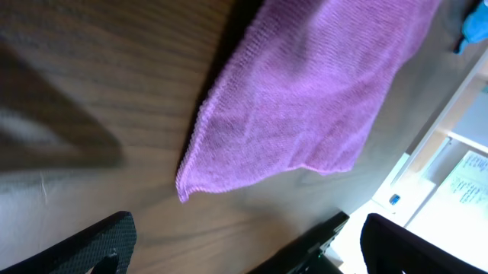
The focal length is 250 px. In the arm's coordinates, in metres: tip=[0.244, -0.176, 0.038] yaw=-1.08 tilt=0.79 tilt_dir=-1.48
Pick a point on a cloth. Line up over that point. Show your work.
Cloth: pixel (292, 103)
Where the gripper would land: (172, 152)
Offset right in the image ≈ 0.081 m
Offset up in the image ≈ -0.003 m
Image right, in the arm's axes = (cos(yaw), sin(yaw)) = (cos(-1.08), sin(-1.08)) = (0.471, -0.882)
Image up, in the arm's axes = (-sin(yaw), cos(yaw)) = (0.882, 0.471)
Move = offset right × image right + offset up × image up = 0.081 × (0.471, -0.882) + (-0.003) × (0.882, 0.471) = (0.036, -0.073) m
Goal = tip + move = (0.244, -0.176) + (0.036, -0.073) = (0.280, -0.249) m
Length of the move = √(0.036² + (-0.073)²) = 0.081 m
Lined up already (within 0.02 m)? 0.081 ≥ 0.02, so no
